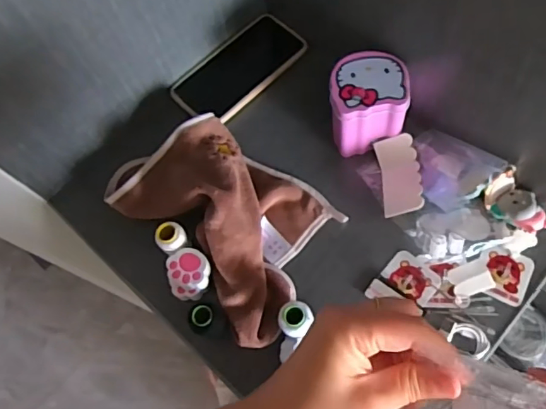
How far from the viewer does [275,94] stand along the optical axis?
0.607 metres

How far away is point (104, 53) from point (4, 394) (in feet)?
3.144

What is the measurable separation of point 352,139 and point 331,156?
0.155ft

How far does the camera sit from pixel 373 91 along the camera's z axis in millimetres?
491

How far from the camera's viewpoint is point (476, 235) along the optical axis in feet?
1.584

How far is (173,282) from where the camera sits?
0.507m

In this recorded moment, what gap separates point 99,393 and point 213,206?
87.4 cm

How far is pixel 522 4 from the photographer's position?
0.346 m

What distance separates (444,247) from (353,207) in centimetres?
11.0

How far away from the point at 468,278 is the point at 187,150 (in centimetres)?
32.1

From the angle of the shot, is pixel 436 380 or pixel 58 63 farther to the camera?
pixel 58 63

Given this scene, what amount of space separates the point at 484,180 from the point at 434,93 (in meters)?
0.105

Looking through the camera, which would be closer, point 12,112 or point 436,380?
point 436,380

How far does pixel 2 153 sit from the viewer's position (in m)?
0.505

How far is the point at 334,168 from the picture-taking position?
56.6cm

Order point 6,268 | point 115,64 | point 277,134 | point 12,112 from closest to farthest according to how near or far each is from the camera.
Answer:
point 12,112 < point 115,64 < point 277,134 < point 6,268

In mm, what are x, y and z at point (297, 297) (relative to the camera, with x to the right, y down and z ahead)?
(28, 96, 515)

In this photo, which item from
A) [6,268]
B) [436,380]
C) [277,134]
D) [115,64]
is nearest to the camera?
[436,380]

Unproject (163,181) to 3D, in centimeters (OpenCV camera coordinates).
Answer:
(-11.0, -2.4, 54.4)

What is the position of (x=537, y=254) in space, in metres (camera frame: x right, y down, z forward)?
(0.280, 0.053, 0.494)

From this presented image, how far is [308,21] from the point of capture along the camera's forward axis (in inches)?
23.32

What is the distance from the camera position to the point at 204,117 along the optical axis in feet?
1.857

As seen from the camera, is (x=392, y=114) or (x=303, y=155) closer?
(x=392, y=114)
